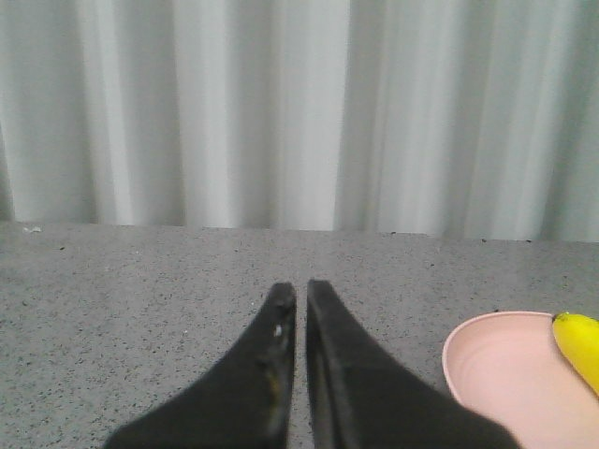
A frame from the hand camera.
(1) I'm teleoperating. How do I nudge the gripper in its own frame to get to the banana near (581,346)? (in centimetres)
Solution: 22.8cm to the right, 16.4cm down, 20.9cm forward.
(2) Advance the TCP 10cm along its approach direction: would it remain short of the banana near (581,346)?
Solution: Yes.
